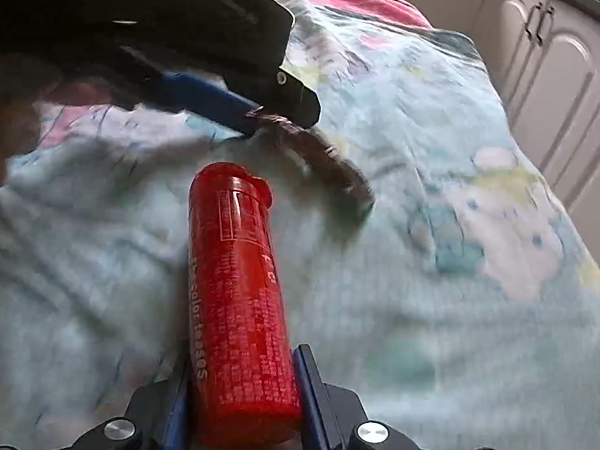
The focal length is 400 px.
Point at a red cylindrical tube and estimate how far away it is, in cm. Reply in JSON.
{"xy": [239, 287], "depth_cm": 11.1}
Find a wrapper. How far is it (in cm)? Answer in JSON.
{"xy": [326, 158], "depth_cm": 17.5}
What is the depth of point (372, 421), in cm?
8.2
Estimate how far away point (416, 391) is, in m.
0.123
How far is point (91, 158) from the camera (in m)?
0.185
